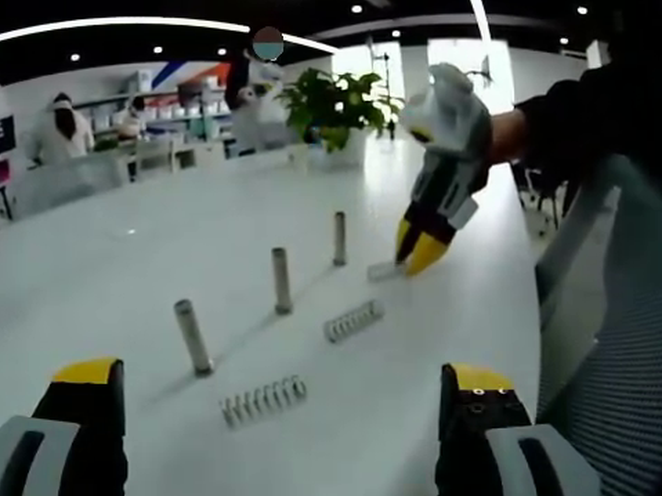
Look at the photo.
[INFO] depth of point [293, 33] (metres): 3.99
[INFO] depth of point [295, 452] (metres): 0.13
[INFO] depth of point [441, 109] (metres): 0.22
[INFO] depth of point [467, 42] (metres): 3.25
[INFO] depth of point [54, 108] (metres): 1.18
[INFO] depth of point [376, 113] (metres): 0.83
